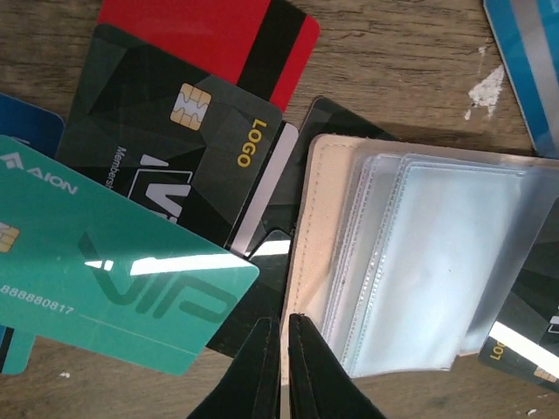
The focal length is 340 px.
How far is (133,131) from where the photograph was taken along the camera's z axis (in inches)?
3.72

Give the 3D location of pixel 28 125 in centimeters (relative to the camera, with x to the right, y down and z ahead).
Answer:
(-6.5, -2.2, 8.7)

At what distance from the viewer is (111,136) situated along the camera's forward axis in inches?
3.68

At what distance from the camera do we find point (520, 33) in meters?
0.12

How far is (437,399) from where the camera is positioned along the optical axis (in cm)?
19.4

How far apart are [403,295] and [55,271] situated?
121mm

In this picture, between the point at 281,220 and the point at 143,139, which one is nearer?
the point at 143,139

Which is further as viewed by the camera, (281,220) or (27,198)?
(281,220)

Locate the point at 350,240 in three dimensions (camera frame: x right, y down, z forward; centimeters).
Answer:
(2.4, 1.0, 12.1)

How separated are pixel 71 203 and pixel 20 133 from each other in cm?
2.1

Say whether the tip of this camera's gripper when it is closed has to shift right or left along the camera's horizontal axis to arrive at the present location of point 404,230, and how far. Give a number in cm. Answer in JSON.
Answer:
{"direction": "right", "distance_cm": 4.3}

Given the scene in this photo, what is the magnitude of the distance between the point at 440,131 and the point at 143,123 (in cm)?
10.3

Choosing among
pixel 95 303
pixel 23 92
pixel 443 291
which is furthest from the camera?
pixel 443 291

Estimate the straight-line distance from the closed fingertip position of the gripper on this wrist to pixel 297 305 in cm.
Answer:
3.4

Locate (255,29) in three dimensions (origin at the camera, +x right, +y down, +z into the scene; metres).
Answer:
(-0.008, -0.051, 0.095)

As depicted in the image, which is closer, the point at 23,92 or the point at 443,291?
the point at 23,92

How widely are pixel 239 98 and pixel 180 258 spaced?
0.178 ft

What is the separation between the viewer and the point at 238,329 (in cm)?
13.2

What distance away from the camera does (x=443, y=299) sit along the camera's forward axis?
0.464ft

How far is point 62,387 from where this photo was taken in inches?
4.71

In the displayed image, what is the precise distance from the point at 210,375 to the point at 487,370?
0.539ft

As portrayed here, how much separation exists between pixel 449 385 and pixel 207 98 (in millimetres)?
200

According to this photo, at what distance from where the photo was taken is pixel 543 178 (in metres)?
0.14

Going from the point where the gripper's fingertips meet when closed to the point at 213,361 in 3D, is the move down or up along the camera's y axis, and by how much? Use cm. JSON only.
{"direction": "down", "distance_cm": 2.5}

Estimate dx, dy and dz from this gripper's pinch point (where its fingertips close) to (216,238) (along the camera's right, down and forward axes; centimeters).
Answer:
(-2.3, -2.6, 1.9)

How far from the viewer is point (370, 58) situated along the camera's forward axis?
10.9cm

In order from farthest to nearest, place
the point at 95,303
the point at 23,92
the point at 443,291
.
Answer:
the point at 443,291 > the point at 95,303 > the point at 23,92
